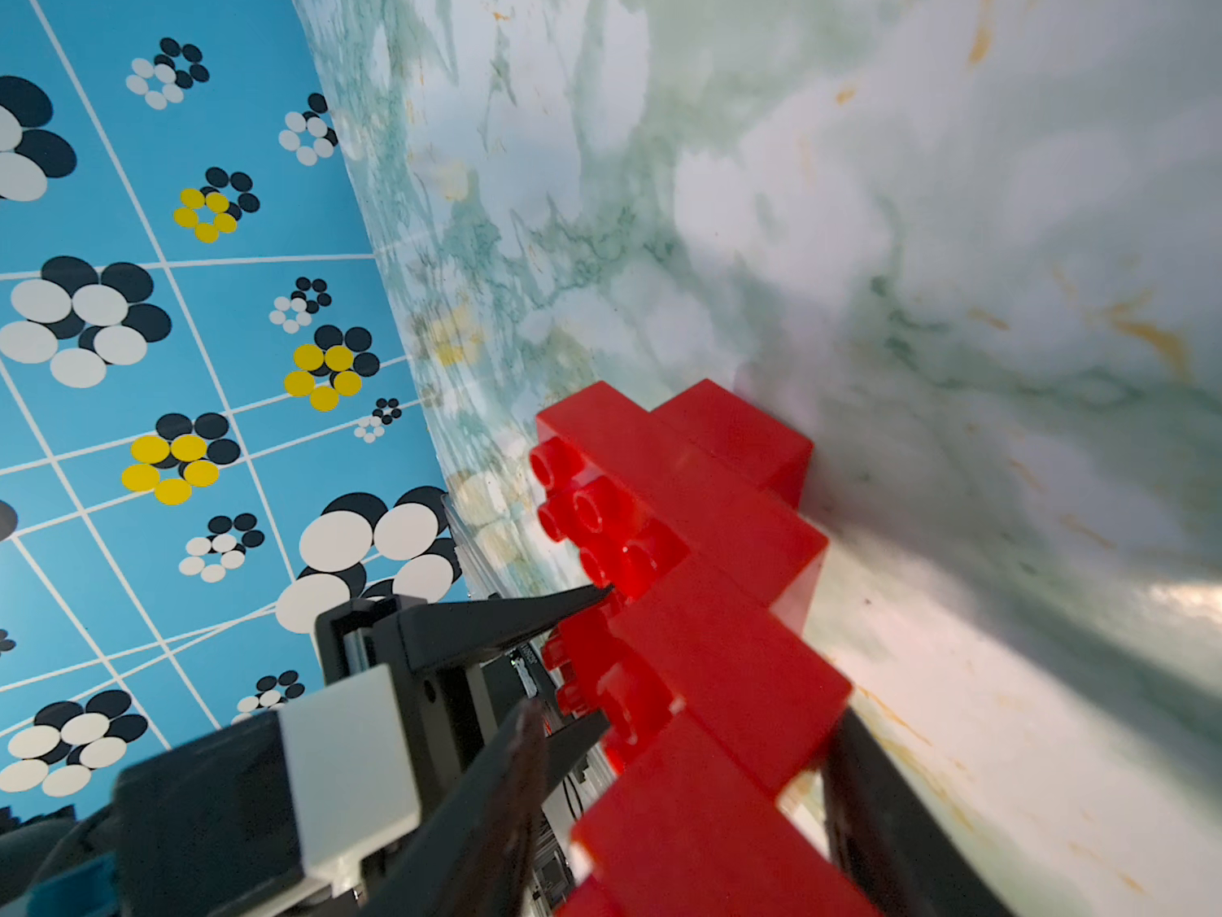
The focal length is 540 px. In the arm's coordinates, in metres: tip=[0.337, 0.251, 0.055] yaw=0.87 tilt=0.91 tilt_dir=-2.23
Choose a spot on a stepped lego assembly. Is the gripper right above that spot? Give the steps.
Stepped lego assembly: at (718, 534)
Going straight down, the gripper lands at: (840, 600)
Gap right in the picture ≈ -0.009 m
Gap up in the picture ≈ 0.026 m
Picture right, in the arm's axes = (cos(yaw), sin(yaw)) = (cos(0.87), sin(0.87)) = (0.645, 0.764)
Picture up, in the arm's axes = (-sin(yaw), cos(yaw)) = (-0.764, 0.645)
Move = gap right · picture right + gap up · picture up = -0.009 · (0.645, 0.764) + 0.026 · (-0.764, 0.645) = (-0.026, 0.010) m
Goal = tip + move = (0.337, 0.251) + (-0.026, 0.010) = (0.311, 0.261) m
Distance to move = √((-0.026)² + 0.010²) = 0.028 m
Lined up (within 0.02 m)? 0.028 ≥ 0.02, so no
